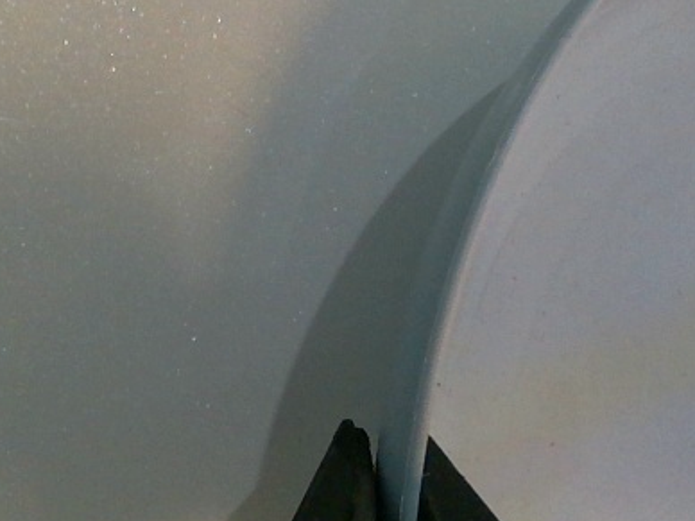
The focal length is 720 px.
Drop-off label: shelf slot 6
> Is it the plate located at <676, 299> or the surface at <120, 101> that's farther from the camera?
plate located at <676, 299>
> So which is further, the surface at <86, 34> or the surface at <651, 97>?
surface at <651, 97>
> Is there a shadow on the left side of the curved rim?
Yes, a dark shadow runs along the left side of the rim.
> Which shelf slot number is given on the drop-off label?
The label gives shelf slot 6.
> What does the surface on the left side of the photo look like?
It is a smooth, grayish surface with tiny bright specks on it.
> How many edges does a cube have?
A cube has twelve edges.
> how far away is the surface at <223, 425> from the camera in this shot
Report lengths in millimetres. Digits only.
108
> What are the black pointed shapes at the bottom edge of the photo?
They look like the tips of the gripper's fingers.
